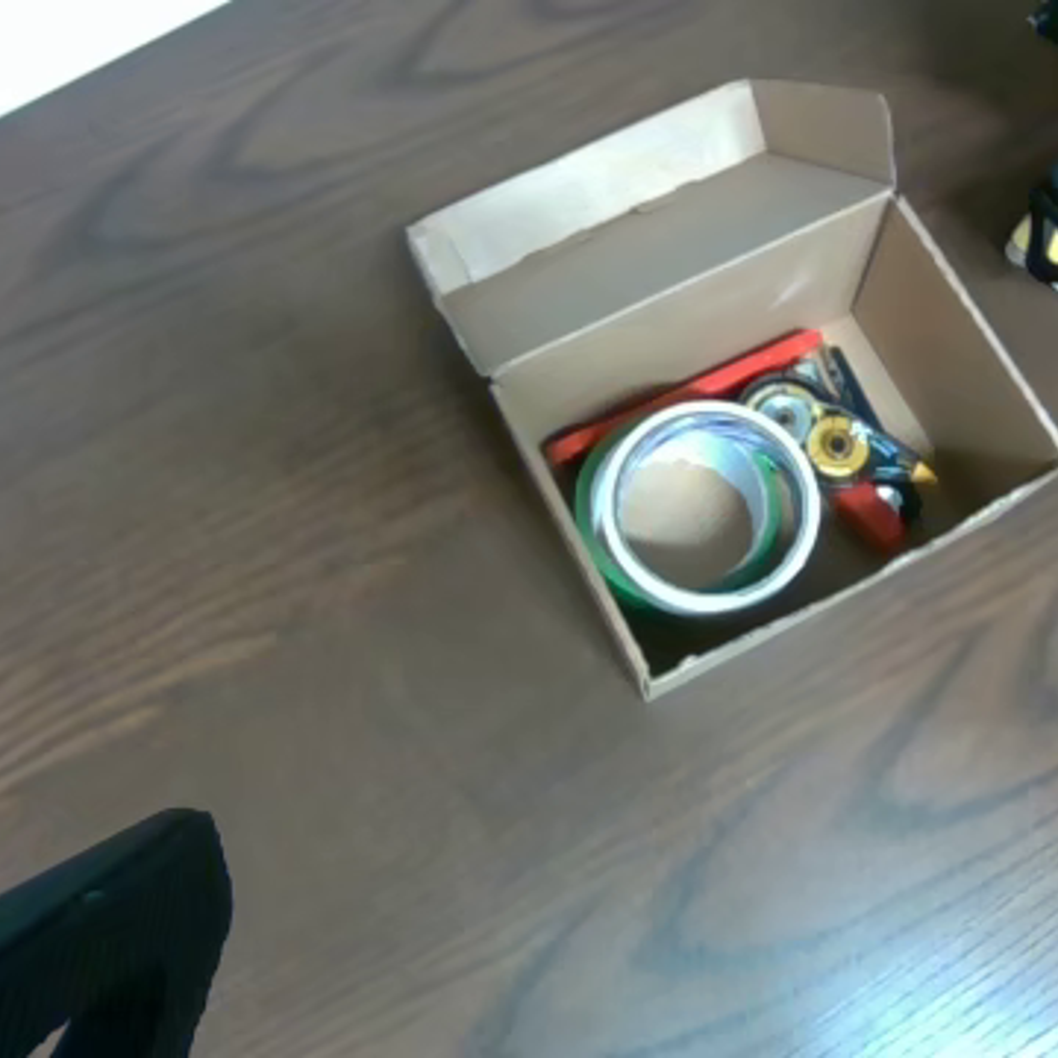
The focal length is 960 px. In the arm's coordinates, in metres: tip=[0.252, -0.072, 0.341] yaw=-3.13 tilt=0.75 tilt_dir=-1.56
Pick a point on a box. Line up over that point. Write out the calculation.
Box: at (715, 233)
Going straight down, the gripper lands at: (656, 830)
Gap right in the picture: about 0.025 m
Gap up in the picture: about 0.257 m
Picture right, in the arm's axes = (cos(yaw), sin(yaw)) = (cos(-3.13), sin(-3.13)) = (-1.000, -0.012)
Picture up, in the arm's axes = (-sin(yaw), cos(yaw)) = (0.012, -1.000)
Move = gap right * picture right + gap up * picture up = 0.025 * (-1.000, -0.012) + 0.257 * (0.012, -1.000) = (-0.022, -0.257) m
Target = tip + move = (0.252, -0.072) + (-0.022, -0.257) = (0.230, -0.329) m
Length of the move = sqrt((-0.022)^2 + (-0.257)^2) = 0.258 m
Lined up already (within 0.02 m)? 0.258 >= 0.02, so no
